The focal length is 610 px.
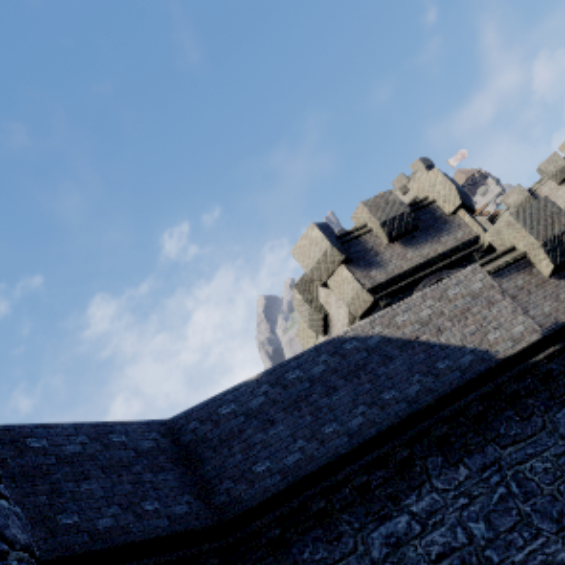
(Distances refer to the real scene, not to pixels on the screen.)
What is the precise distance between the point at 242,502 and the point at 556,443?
6751 millimetres

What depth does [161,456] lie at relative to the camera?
11.7 metres

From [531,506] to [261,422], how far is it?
576cm

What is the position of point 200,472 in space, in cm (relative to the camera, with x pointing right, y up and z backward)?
(-155, -378, -1191)

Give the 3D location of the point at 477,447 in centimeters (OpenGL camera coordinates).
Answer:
(421, -355, -1237)

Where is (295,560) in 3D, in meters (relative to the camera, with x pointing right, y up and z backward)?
(0.29, -5.24, -10.97)

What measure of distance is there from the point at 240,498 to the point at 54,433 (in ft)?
11.6

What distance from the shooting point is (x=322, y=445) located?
12.1m

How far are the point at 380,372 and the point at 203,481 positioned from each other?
4350 mm

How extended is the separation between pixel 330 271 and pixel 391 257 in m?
2.16

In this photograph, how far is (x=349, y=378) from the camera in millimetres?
13079

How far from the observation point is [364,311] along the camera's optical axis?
1983cm

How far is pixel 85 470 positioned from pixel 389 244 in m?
13.6

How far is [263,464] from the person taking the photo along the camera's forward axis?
469 inches

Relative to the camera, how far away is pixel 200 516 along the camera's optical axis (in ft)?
36.2

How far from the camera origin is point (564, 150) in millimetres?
39280

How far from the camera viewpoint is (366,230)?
21507mm

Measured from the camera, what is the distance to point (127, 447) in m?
11.4
